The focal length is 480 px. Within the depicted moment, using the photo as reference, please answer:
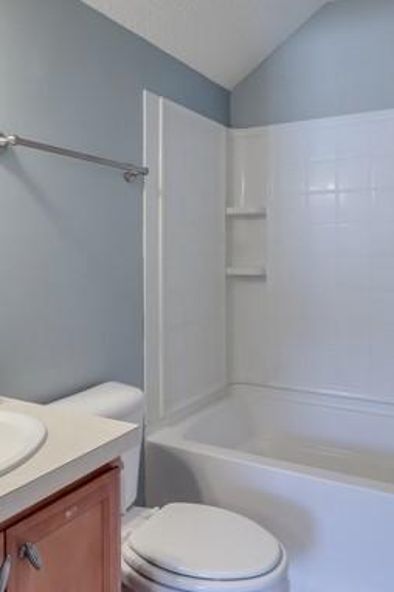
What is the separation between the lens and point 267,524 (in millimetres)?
1823

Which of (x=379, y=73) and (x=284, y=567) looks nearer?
(x=284, y=567)

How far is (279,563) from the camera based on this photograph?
52.1 inches

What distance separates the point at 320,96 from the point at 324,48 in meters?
0.24

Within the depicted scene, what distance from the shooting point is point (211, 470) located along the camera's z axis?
1903 mm

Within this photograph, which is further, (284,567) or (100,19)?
(100,19)

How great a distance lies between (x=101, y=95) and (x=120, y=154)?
0.73ft

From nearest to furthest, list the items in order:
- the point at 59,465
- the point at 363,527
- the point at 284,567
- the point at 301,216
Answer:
the point at 59,465 < the point at 284,567 < the point at 363,527 < the point at 301,216

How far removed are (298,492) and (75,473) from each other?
3.50 ft

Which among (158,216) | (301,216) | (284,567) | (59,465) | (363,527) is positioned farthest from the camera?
(301,216)

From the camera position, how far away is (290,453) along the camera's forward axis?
249cm

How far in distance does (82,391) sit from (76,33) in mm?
1244

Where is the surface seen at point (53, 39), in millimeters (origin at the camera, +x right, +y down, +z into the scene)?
(-467, -842, 1504)

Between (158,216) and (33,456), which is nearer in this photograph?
(33,456)

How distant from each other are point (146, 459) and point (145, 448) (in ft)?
0.15

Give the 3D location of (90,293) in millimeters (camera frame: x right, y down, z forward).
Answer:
(-380, -17, 1741)

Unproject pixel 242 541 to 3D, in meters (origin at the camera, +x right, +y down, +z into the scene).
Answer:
(0.13, 0.67, 1.39)

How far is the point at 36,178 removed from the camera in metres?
1.50

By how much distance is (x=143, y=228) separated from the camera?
1976 mm

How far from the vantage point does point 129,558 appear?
138cm

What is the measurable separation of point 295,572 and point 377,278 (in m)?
1.29

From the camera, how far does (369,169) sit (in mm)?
2238

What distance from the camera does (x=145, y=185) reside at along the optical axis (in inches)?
77.2
